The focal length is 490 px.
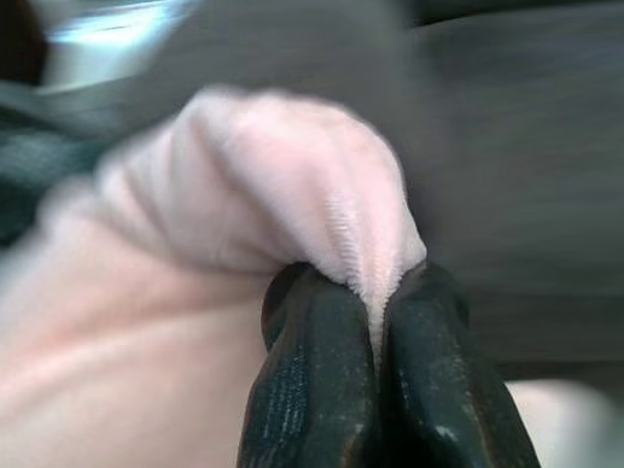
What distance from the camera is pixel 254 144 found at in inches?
3.48

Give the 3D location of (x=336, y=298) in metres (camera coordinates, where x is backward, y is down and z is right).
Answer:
(-0.072, 0.009, 0.004)

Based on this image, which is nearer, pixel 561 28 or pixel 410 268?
pixel 410 268

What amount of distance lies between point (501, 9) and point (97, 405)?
89.7 cm

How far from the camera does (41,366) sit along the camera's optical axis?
0.110 metres

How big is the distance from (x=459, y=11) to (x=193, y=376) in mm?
861

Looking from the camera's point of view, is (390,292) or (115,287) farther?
(115,287)

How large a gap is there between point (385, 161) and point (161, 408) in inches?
2.70

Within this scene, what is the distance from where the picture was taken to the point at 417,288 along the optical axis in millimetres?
74

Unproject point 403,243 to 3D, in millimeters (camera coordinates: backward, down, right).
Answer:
(-81, 1, 15)

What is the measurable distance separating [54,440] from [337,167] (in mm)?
82

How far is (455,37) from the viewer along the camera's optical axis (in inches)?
31.26

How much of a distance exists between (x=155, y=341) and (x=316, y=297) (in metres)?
0.055

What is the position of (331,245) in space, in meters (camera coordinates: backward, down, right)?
(-0.078, 0.002, 0.003)

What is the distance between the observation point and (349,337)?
0.064 m

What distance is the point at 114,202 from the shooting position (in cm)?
12.7

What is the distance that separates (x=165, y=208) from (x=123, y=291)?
2.3cm

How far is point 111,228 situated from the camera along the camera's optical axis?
0.120 m

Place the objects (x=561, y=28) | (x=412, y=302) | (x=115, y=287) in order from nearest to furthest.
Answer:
1. (x=412, y=302)
2. (x=115, y=287)
3. (x=561, y=28)

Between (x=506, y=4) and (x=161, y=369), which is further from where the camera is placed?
(x=506, y=4)

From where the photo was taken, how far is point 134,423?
0.102 metres

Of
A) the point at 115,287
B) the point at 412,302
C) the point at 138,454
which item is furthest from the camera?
the point at 115,287

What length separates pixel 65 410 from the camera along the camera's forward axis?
105 millimetres
